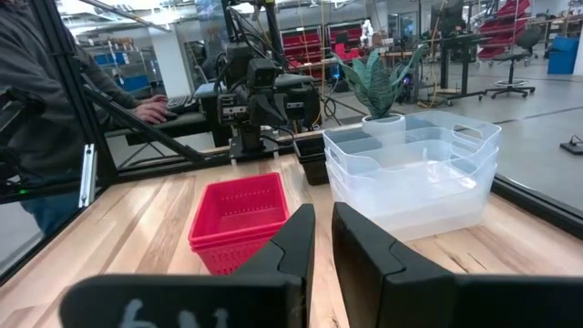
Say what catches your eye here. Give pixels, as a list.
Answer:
- person [36, 91]

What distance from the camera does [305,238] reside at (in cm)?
7.7

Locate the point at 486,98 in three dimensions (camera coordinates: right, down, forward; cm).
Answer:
(279.7, -98.2, 428.3)

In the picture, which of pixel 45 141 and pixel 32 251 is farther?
pixel 45 141

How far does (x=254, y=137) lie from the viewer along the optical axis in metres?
0.766

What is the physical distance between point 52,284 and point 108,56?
167.78 inches

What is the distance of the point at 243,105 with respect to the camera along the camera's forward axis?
1.866 feet

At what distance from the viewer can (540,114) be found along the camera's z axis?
3.406 metres

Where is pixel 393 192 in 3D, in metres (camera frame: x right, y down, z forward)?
(0.118, 0.032, 0.357)

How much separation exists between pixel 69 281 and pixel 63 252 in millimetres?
89

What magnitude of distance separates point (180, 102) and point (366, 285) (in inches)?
60.77

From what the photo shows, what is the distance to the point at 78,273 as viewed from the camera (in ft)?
1.314

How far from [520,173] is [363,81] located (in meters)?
2.243

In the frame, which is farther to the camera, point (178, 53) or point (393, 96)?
point (178, 53)

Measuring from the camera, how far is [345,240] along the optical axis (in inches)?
3.31

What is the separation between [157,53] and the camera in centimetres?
378.2

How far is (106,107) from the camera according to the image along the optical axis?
683 millimetres

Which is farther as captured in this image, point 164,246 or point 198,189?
point 198,189
